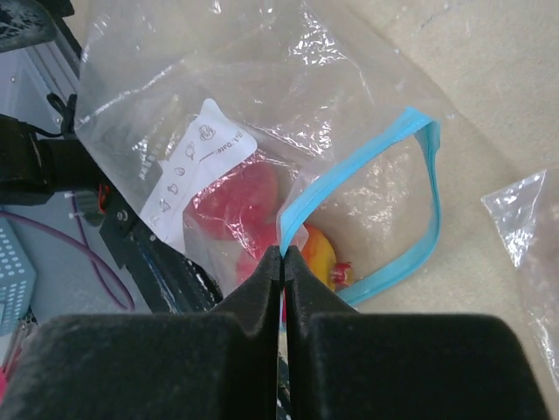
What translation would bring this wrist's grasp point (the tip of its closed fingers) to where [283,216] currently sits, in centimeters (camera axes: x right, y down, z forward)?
(0.0, -1.5, -1.8)

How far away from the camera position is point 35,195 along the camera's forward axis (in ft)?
1.171

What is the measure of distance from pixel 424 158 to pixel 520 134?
5.2 cm

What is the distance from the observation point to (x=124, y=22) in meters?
0.364

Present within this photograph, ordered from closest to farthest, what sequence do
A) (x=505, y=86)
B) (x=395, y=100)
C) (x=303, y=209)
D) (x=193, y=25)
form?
1. (x=303, y=209)
2. (x=505, y=86)
3. (x=395, y=100)
4. (x=193, y=25)

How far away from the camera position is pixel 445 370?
3.1 centimetres

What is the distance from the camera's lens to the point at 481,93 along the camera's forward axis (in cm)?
19.4

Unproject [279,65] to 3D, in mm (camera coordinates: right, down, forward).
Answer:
(-5, -118, 269)

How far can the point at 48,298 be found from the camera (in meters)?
0.633

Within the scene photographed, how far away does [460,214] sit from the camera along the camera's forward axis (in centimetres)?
21.0

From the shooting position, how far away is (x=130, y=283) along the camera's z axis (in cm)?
44.7

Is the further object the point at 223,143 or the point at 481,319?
the point at 223,143

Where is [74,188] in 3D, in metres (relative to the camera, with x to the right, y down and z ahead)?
(-0.252, -0.031, 0.406)

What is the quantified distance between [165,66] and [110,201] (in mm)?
192

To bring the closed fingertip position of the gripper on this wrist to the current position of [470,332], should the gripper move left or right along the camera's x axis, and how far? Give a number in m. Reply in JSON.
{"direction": "right", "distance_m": 0.019}

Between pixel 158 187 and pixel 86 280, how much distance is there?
0.400 m

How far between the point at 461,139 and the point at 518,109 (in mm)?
31

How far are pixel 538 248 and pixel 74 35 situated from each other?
56.0 centimetres

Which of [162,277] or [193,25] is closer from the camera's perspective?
[193,25]

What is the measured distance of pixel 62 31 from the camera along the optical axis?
1.517 feet

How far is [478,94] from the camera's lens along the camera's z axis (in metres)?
0.195

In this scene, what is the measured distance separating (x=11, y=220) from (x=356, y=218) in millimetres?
733

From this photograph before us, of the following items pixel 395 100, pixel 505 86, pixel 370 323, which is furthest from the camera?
pixel 395 100

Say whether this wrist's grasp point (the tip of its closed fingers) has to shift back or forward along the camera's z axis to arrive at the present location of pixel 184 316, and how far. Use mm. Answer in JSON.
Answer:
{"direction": "back", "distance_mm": 115}

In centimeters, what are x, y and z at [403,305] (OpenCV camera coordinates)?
(8.4, 6.5, 24.2)

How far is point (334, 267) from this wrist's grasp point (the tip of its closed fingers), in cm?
10.9
